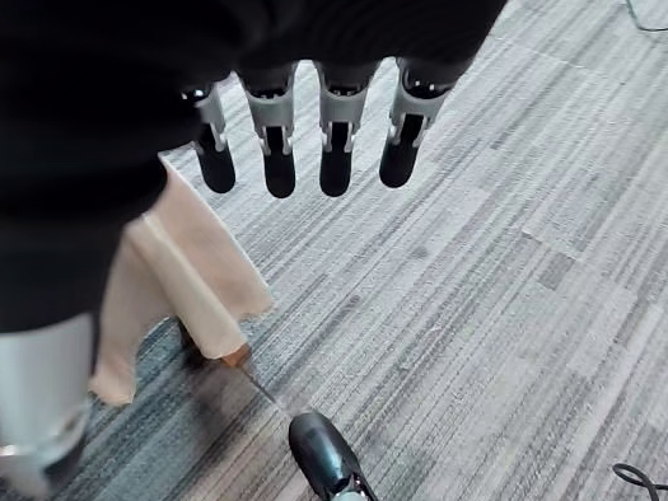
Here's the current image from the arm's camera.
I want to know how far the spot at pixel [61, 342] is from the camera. Close to 11.3 cm.
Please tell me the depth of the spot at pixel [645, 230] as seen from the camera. Close to 71.5 cm.
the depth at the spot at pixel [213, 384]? About 60.6 cm.
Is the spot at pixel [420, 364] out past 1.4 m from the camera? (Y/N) N.
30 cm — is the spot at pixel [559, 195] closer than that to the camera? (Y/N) N.
